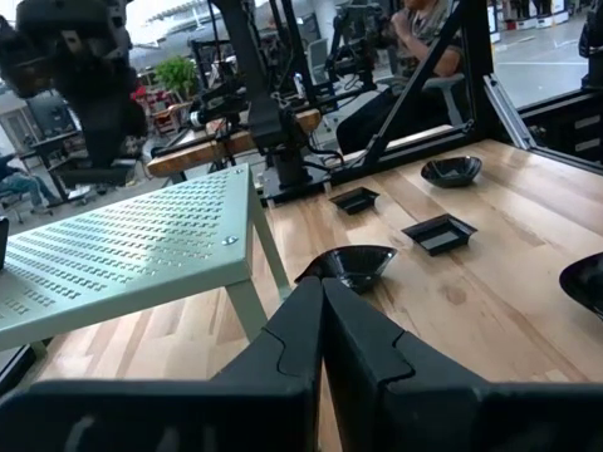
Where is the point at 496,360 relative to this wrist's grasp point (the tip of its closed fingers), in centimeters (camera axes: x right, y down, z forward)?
(14.3, 8.4, 20.5)

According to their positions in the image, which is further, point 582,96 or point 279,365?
point 582,96

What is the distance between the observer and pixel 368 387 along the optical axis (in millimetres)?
66

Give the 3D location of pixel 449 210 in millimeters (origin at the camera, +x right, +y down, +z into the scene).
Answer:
(209, -22, 582)

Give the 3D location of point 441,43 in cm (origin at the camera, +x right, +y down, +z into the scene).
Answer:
(24.5, -32.0, 71.9)

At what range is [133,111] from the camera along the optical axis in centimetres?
36.3

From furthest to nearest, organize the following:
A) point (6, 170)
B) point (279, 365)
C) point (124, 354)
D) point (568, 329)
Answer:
point (6, 170), point (124, 354), point (568, 329), point (279, 365)

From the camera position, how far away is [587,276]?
33.6 cm

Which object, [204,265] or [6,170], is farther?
[6,170]

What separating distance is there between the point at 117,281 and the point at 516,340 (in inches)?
11.94

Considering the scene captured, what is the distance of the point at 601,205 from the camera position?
0.480 metres

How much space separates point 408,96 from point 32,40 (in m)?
0.630

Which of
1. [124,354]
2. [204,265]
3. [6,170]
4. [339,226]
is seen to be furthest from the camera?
[6,170]

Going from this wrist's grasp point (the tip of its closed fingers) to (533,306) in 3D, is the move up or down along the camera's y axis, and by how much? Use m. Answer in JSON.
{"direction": "down", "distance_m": 0.050}

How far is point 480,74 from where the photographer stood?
0.741m

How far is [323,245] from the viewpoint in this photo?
0.593 meters

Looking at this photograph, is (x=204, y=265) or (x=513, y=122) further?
(x=513, y=122)

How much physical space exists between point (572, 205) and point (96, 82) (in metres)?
0.535

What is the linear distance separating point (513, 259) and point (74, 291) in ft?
1.335

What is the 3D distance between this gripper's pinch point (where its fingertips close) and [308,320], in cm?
3.2

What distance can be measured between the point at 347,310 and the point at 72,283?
0.832 feet

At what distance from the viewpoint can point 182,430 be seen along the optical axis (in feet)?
0.114

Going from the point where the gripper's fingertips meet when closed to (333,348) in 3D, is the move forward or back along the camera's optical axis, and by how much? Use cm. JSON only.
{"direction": "back", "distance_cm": 2.3}

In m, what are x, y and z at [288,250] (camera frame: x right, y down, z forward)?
(-0.020, 0.037, 0.609)

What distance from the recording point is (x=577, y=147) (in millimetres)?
770

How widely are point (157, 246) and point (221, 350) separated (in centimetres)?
18.1

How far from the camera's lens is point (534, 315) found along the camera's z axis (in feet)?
1.138
